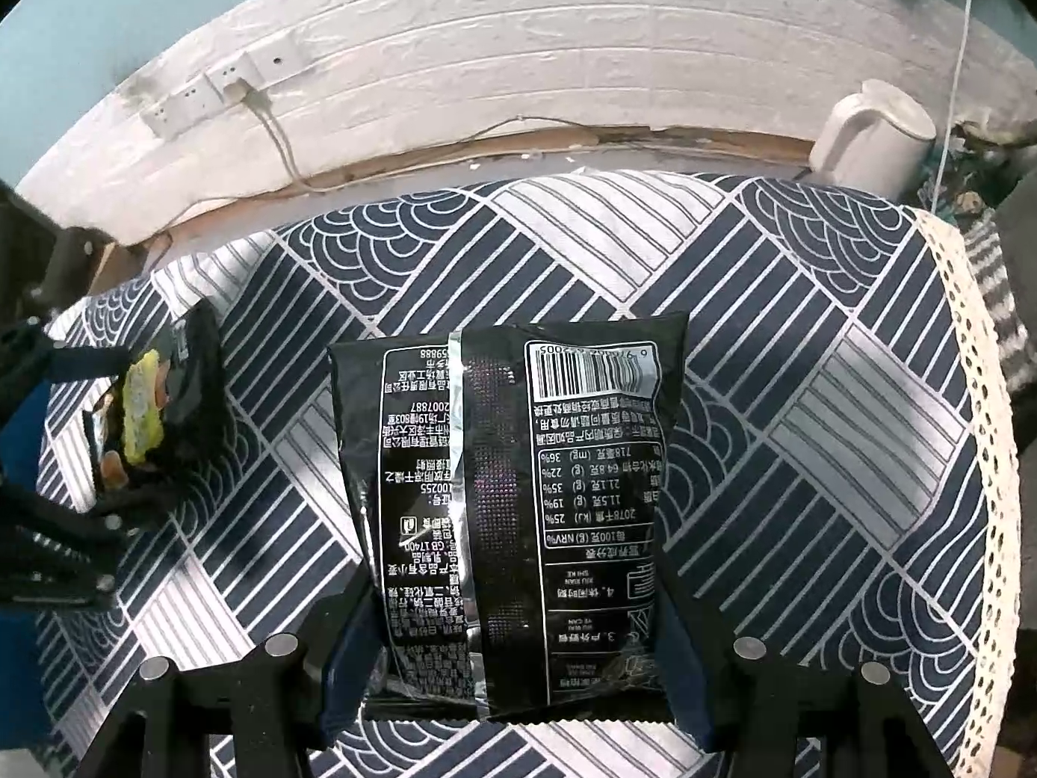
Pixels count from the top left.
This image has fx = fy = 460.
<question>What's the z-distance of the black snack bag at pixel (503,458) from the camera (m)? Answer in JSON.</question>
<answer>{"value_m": 0.097}</answer>
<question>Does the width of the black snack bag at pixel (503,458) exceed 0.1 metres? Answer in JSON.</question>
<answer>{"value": false}</answer>
